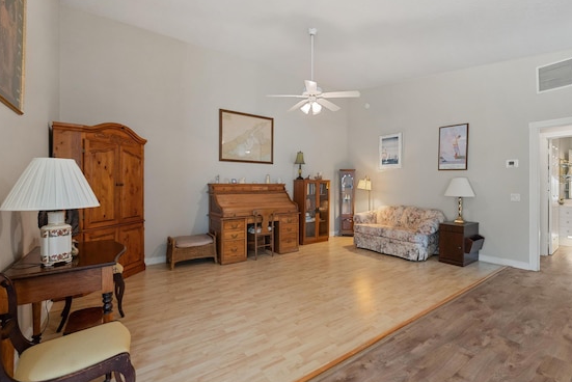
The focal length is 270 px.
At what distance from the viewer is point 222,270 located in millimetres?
4202

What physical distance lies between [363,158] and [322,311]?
451 cm

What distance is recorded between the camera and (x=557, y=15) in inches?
118

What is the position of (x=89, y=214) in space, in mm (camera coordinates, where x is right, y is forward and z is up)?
(-2308, 3390, -269)

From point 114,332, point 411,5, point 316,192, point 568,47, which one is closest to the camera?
point 114,332

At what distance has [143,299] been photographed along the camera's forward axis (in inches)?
125

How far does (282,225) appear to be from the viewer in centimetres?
509

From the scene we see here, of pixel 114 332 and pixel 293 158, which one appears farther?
pixel 293 158

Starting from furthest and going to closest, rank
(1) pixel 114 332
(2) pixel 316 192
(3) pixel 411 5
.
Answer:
1. (2) pixel 316 192
2. (3) pixel 411 5
3. (1) pixel 114 332

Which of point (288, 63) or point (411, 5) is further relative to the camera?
point (288, 63)

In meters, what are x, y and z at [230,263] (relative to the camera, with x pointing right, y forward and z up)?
(-0.88, 4.53, -1.17)

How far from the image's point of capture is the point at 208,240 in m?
4.45

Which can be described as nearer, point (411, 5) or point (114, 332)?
point (114, 332)

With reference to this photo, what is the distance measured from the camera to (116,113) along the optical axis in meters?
4.08

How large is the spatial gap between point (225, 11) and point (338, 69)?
8.21 ft

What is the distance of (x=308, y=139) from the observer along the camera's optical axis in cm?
624

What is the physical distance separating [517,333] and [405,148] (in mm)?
3969

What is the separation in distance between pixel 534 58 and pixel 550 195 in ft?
8.09

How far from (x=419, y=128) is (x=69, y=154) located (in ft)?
18.7

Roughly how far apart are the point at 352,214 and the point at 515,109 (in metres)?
3.78

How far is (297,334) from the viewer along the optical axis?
2.42 m

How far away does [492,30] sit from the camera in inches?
136

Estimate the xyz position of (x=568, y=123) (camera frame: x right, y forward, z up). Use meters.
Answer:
(4.12, 3.67, 0.99)
